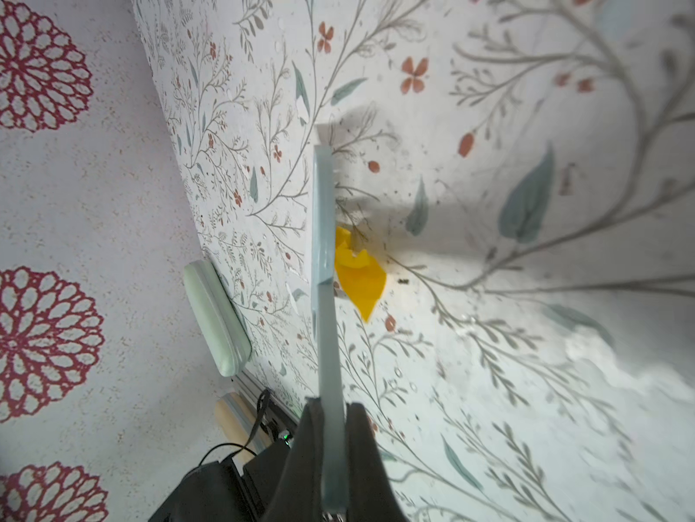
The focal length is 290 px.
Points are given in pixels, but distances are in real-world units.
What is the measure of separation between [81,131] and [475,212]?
606 mm

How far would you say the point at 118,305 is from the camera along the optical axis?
48.7 centimetres

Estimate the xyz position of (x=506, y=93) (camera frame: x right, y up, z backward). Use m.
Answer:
(0.053, 0.052, -0.098)

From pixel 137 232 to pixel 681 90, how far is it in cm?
62.2

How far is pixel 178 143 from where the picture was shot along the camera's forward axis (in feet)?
1.43

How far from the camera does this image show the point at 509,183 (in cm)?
10.6

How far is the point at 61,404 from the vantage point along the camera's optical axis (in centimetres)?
44.7

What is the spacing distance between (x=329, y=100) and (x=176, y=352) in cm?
55.7

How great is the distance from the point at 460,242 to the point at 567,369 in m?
0.06

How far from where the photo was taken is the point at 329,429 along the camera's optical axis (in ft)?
0.27

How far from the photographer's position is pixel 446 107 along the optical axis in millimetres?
115

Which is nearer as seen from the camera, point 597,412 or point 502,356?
point 597,412

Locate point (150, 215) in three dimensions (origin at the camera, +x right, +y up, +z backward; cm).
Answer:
(-35.7, 7.6, -51.0)

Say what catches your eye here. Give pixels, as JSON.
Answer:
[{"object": "small pale blue brush", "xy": [324, 252]}]

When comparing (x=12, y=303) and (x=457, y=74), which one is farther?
(x=12, y=303)

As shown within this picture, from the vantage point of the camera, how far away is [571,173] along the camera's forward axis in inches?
3.62

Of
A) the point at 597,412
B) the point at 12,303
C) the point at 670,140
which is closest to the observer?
the point at 670,140

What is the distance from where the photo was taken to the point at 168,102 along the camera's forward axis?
1.366 feet
